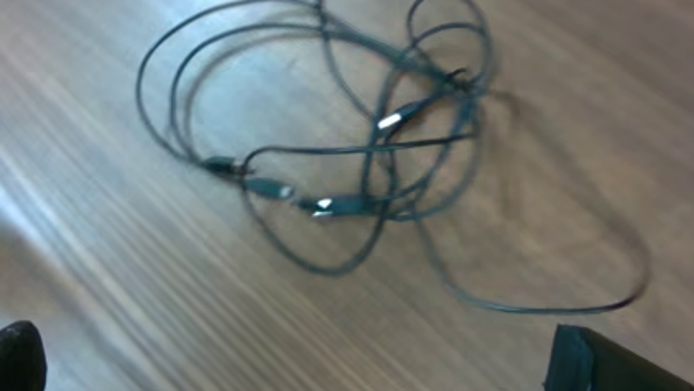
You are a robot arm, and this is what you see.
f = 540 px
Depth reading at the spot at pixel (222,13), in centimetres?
About 44.2 cm.
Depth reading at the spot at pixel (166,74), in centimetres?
About 44.0 cm.
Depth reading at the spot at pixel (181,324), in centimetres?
About 41.2 cm.
